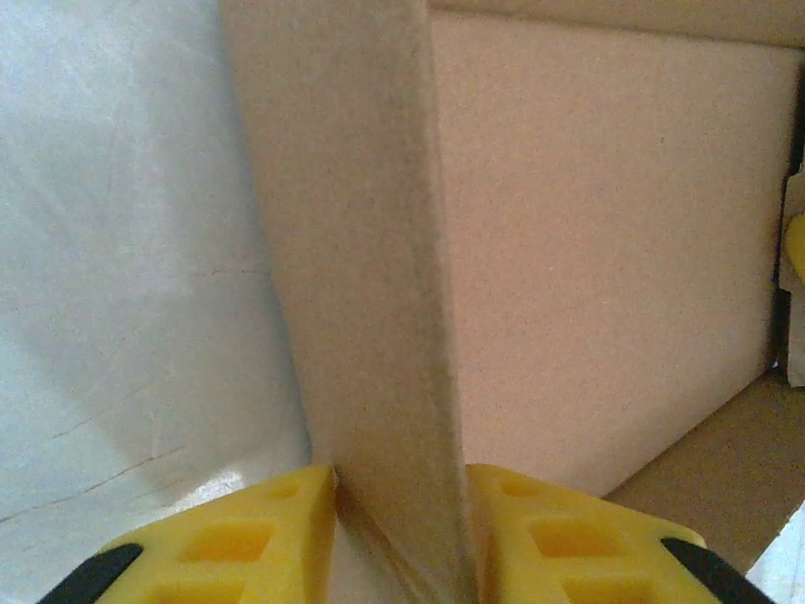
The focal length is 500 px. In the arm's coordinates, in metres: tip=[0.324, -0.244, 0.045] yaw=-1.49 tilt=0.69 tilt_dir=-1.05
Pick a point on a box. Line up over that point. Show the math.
Box: pixel (521, 206)
Spot straight below the gripper: (331, 442)
Offset right in the picture ~ 0.058 m
Offset up in the picture ~ 0.054 m
Picture right, in the arm's axes = (cos(yaw), sin(yaw)) = (cos(-1.49), sin(-1.49)) = (0.081, -0.997)
Picture up, in the arm's axes = (-sin(yaw), cos(yaw)) = (0.997, 0.081)
Move = offset right * picture right + offset up * picture up = 0.058 * (0.081, -0.997) + 0.054 * (0.997, 0.081) = (0.059, -0.053) m
Target = tip + move = (0.324, -0.244) + (0.059, -0.053) = (0.383, -0.297) m
Length of the move = sqrt(0.059**2 + (-0.053)**2) = 0.079 m
Lined up to begin with (within 0.02 m)? 0.079 >= 0.02, so no
